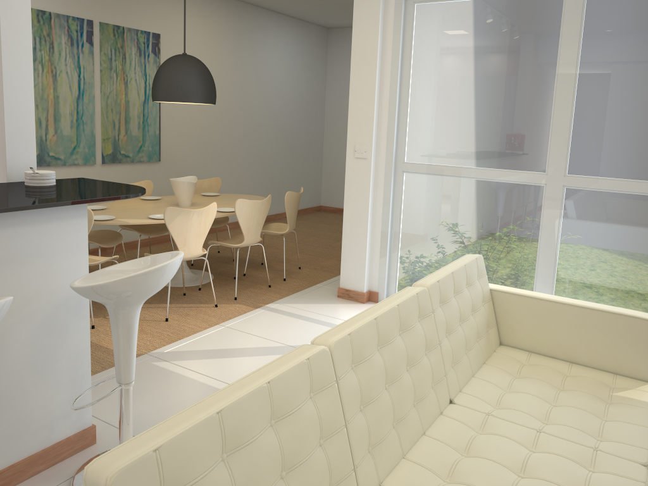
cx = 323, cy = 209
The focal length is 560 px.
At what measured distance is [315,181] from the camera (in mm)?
9900

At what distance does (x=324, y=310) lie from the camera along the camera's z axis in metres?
4.77

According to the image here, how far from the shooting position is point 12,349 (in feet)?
7.57

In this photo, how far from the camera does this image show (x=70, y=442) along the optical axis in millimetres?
2584

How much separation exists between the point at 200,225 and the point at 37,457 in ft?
7.45

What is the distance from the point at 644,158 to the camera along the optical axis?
3.87 meters

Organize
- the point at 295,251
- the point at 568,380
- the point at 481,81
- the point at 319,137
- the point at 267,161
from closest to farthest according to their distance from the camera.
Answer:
the point at 568,380 → the point at 481,81 → the point at 295,251 → the point at 267,161 → the point at 319,137

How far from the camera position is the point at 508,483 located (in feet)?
6.01

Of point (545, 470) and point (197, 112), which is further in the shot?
point (197, 112)

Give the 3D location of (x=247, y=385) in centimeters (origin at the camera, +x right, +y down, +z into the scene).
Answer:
(-19, 44, 140)

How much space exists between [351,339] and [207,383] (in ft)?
6.18

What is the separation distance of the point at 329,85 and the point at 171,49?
3.58 meters

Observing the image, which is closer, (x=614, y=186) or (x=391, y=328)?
(x=391, y=328)

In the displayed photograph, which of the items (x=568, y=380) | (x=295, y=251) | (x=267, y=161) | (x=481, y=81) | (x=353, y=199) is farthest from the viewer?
(x=267, y=161)

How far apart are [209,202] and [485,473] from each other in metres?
4.30

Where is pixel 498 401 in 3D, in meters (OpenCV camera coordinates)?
(0.74, 0.82, 2.39)

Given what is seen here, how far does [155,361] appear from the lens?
3636 mm

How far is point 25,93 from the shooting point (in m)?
2.86

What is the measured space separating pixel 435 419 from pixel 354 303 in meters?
2.82

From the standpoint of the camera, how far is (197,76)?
5073 millimetres

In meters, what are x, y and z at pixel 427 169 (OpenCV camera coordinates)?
(0.87, -0.34, 4.71)

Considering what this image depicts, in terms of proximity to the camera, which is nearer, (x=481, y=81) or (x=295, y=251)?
(x=481, y=81)

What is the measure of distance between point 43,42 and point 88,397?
13.4 feet
